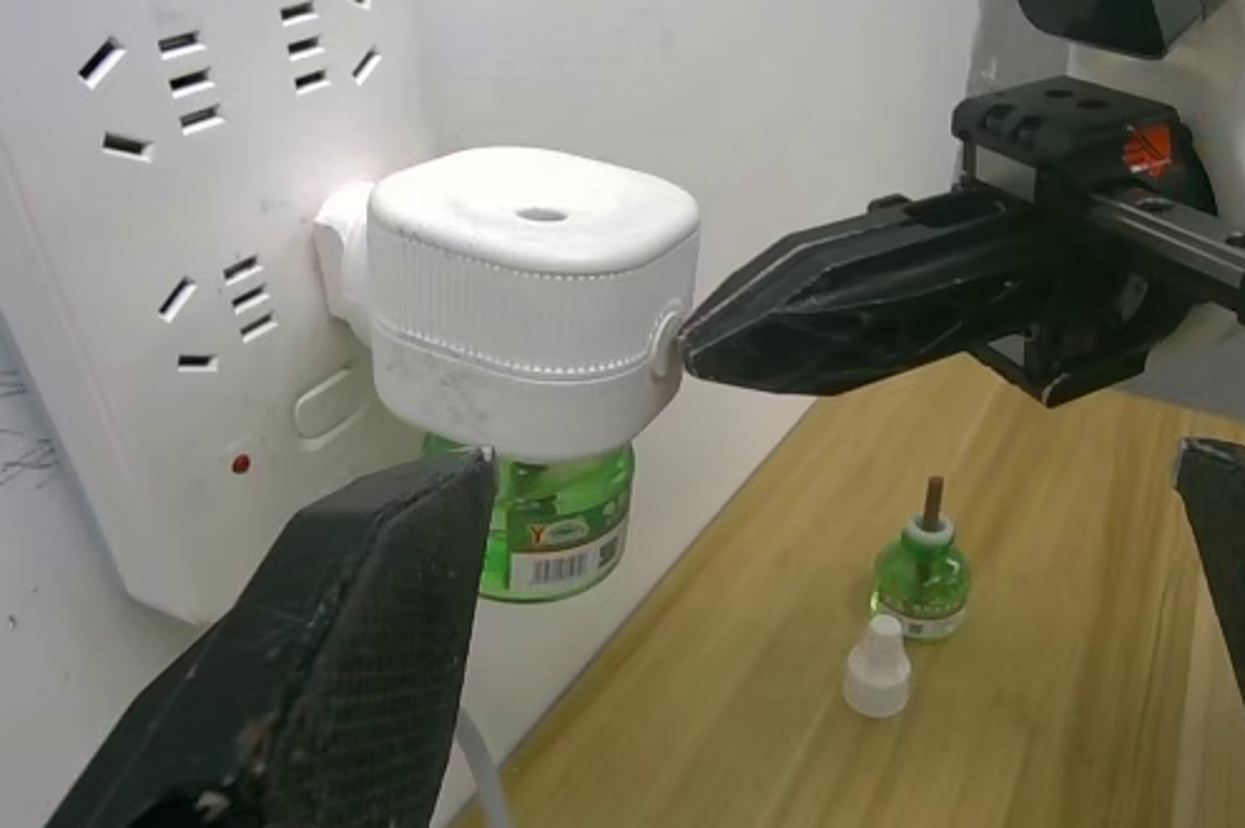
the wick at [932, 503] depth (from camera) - 42.3 cm
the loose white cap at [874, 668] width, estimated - 2.6 cm
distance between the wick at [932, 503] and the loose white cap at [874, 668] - 7.3 cm
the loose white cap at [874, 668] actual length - 4.3 cm
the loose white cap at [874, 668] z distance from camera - 40.2 cm
